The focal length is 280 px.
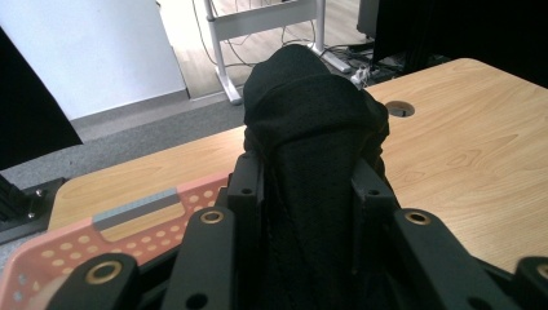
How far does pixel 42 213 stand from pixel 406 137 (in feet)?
4.682

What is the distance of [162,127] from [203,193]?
1.474 metres

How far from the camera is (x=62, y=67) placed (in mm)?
1435

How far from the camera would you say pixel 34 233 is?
44.33 inches

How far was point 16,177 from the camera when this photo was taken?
1425mm

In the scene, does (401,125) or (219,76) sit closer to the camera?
(401,125)

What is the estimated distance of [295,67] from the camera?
113 millimetres

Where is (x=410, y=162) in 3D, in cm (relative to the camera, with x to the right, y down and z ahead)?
(19.0, 0.9, 39.1)

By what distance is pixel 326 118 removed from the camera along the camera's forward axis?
3.57 inches

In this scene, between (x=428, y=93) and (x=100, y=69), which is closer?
(x=428, y=93)

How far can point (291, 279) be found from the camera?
0.081 metres

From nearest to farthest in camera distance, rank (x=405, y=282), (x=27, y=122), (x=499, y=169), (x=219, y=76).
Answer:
(x=405, y=282) → (x=499, y=169) → (x=27, y=122) → (x=219, y=76)

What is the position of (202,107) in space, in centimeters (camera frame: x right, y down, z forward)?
(-44.6, -29.5, 174.2)

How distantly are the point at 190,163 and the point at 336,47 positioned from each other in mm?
2028

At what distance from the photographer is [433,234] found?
0.211 feet

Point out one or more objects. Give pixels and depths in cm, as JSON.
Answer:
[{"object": "basket", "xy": [70, 247], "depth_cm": 26.1}, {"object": "cloth", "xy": [310, 160], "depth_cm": 8.8}]

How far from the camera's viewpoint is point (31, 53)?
1.343 m

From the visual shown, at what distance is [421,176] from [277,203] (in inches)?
13.44
